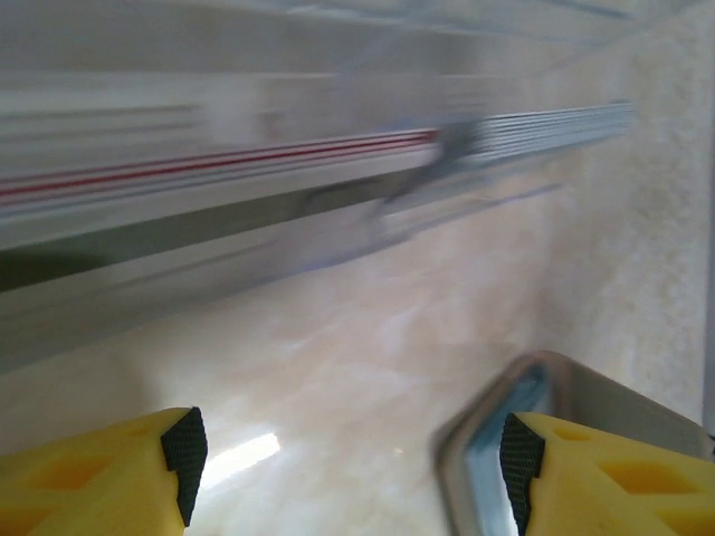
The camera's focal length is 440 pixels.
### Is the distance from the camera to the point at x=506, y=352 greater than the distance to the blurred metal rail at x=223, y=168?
Yes.

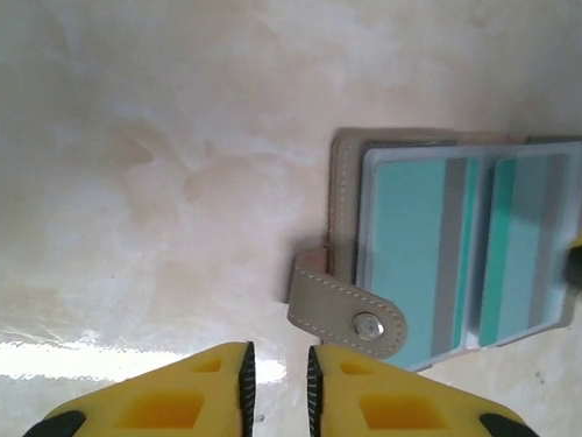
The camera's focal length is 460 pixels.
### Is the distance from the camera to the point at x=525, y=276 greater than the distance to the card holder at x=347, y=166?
Yes.

